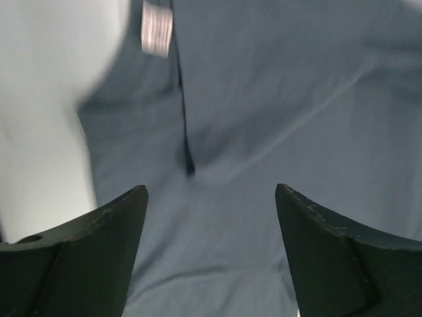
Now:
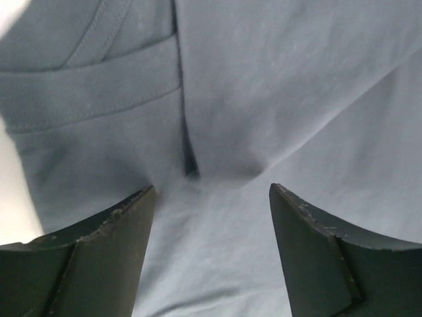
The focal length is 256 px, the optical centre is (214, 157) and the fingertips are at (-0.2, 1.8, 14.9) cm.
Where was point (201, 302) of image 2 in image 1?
[199, 274]
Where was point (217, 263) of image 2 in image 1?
[210, 243]
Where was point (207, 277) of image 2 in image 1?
[203, 254]
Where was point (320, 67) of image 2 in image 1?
[274, 103]
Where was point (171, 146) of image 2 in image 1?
[177, 155]
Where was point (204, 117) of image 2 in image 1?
[199, 136]
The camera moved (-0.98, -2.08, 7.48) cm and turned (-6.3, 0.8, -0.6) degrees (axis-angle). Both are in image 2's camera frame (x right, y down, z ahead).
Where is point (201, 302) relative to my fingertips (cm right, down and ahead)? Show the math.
Same point in image 1: (199, 274)
Lens distortion: small
Without the rotation = (199, 274) rotated by (6.3, -0.8, 0.6) degrees = (195, 241)
Parallax in y = 241 − 302 = -61 px
Pixels from centre = 241 − 157 = 84 px
Depth = (focal length × move down − pixels from centre × move ahead) ÷ parallax = (256 × (-2.08) − 84 × 7.48) ÷ (-61) = (-532.48 − 628.32) ÷ (-61) = -1160.8 ÷ (-61) = 19.0 cm
Right of the camera = (x − centre x) × depth ÷ focal length = (201 − 214) × 19.0 ÷ 256 = -1.0 cm
Down from the camera = (y − centre y) × depth ÷ focal length = (302 − 157) × 19.0 ÷ 256 = 10.8 cm
From the fingertips = (right, down, depth) − fingertips = (-1.0, 10.8, 19.0) − (-0.2, 1.8, 14.9) = (-0.8, 9.0, 4.1) cm
Between the fingers? no
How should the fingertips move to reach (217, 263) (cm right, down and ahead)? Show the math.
Same point in image 1: (210, 243)
Lens distortion: small
Without the rotation = (210, 243) rotated by (6.3, -0.8, 0.6) degrees = (206, 213)
Parallax in y = 213 − 263 = -50 px
Pixels from centre = 213 − 157 = 56 px
Depth = (focal length × move down − pixels from centre × move ahead) ÷ parallax = (256 × (-2.08) − 56 × 7.48) ÷ (-50) = (-532.48 − 418.88) ÷ (-50) = -951.36 ÷ (-50) = 19.0 cm
Right of the camera = (x − centre x) × depth ÷ focal length = (217 − 214) × 19.0 ÷ 256 = 0.2 cm
Down from the camera = (y − centre y) × depth ÷ focal length = (263 − 157) × 19.0 ÷ 256 = 7.9 cm
From the fingertips = (right, down, depth) − fingertips = (0.2, 7.9, 19.0) − (-0.2, 1.8, 14.9) = (0.4, 6.1, 4.1) cm
Between the fingers? no
